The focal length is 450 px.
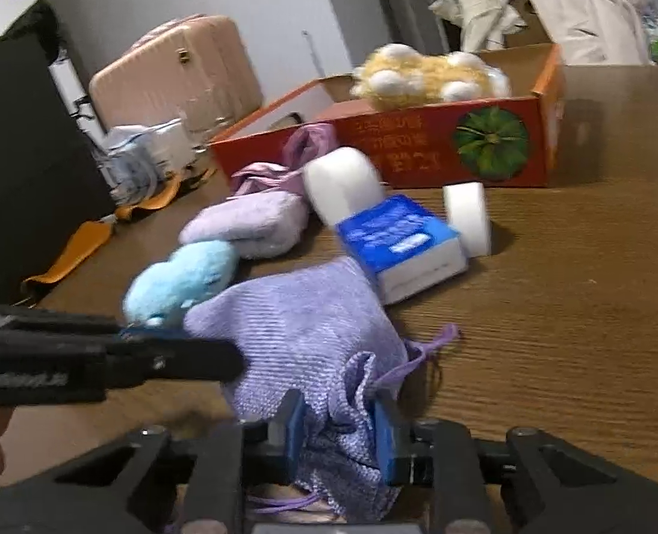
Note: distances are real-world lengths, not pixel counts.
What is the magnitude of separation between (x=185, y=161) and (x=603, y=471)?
28.41 inches

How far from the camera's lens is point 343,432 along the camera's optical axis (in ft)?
0.45

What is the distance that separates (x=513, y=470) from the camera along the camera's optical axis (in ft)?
0.25

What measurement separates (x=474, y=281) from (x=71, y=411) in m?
0.28

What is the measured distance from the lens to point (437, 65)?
30.1 centimetres

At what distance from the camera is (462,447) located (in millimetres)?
84

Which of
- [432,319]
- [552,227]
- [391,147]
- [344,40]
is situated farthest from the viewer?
[344,40]

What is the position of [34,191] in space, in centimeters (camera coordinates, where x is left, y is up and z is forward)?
(40.4, 11.0, 51.3)

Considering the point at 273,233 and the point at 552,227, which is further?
the point at 273,233

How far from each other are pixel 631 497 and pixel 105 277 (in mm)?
487

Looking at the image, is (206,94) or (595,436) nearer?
(595,436)

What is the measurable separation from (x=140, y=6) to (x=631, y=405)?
160.35 inches

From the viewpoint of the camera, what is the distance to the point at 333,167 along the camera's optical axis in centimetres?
30.1

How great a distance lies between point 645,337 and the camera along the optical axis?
165 mm

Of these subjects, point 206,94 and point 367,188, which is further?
point 206,94

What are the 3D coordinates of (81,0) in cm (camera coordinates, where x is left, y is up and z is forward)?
(233.3, 255.7, 320.6)

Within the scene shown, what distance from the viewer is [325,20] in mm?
2638

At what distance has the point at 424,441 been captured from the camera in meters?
0.10

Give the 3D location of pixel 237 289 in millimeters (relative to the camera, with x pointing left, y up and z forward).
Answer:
(43, -10, 208)

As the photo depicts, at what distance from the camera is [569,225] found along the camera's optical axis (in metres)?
0.25

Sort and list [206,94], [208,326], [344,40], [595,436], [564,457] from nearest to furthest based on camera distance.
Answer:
1. [564,457]
2. [595,436]
3. [208,326]
4. [206,94]
5. [344,40]

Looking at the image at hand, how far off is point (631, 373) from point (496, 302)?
82 mm

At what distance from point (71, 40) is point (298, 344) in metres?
4.86
